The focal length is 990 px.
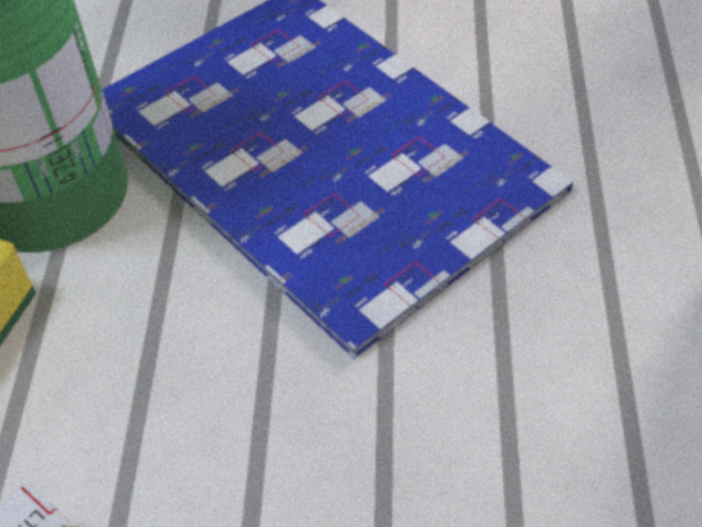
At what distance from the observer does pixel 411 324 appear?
1.616 ft

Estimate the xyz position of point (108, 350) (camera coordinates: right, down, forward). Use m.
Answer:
(-0.118, 0.042, 0.489)

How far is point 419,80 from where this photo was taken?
23.18 inches

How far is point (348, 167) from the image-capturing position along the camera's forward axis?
1.794 ft

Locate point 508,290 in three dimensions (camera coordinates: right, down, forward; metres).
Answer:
(0.081, 0.014, 0.503)

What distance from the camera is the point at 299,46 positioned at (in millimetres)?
610

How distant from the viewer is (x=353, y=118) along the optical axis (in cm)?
57.0

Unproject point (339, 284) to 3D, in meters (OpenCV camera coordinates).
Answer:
(-0.006, 0.010, 0.498)

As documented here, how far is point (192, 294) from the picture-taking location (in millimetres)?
508

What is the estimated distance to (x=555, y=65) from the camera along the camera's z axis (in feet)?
1.994

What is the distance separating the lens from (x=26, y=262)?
524 millimetres

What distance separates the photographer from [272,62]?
0.602 metres
